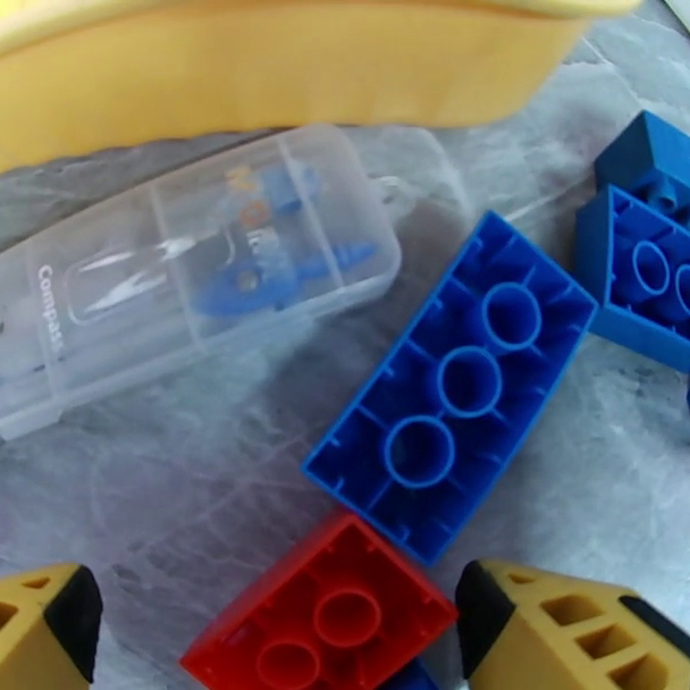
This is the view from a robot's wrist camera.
When the wrist drifts left in the image from above the red lego near <324, 620>, is it going away from or toward the long blue lego near <454, 385>? Answer in JSON.
=> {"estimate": "away from"}
In a mirror-image copy of the picture, is the red lego near <324, 620> farther left than the long blue lego near <454, 385>? Answer in JSON.
=> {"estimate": "no"}
Viewed upside down, would the red lego near <324, 620> look lower in the photo than the long blue lego near <454, 385>? Answer in JSON.
=> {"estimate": "no"}
If y coordinates were measured upward from the bottom edge of the photo, which of the long blue lego near <454, 385> or the red lego near <324, 620> would have the larger y? Answer in JSON.
=> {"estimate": "the long blue lego"}
